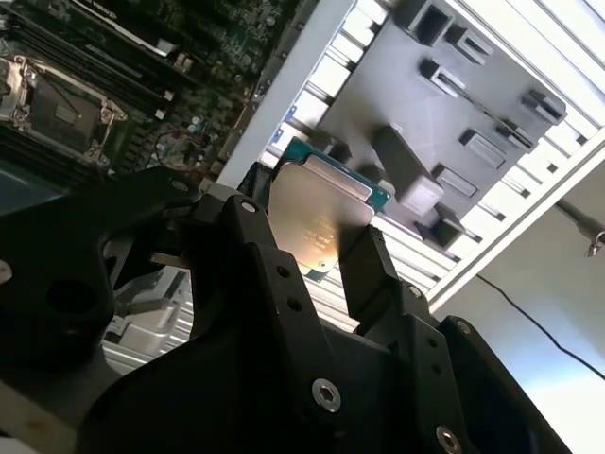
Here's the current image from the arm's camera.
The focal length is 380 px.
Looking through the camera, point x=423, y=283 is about 20.9 inches away.
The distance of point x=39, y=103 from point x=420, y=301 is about 16.0 inches.
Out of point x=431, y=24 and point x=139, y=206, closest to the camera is point x=139, y=206.
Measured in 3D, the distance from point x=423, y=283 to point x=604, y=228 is 13.0 inches.
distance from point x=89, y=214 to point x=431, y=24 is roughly 13.5 inches
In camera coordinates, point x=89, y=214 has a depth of 3.1 inches.
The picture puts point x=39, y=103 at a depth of 14.1 inches.
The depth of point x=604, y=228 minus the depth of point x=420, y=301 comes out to 18.9 inches.
